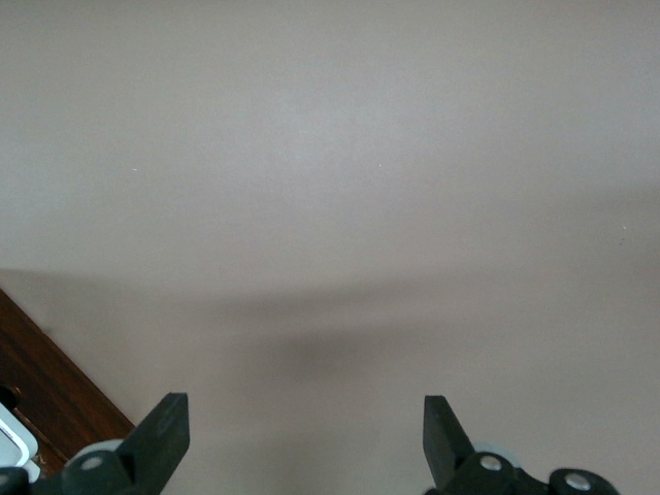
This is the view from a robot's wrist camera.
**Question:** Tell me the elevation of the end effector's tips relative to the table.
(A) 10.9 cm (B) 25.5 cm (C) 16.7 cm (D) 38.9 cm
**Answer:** (D) 38.9 cm

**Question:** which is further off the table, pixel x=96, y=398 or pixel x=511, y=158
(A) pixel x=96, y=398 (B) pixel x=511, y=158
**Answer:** (A) pixel x=96, y=398

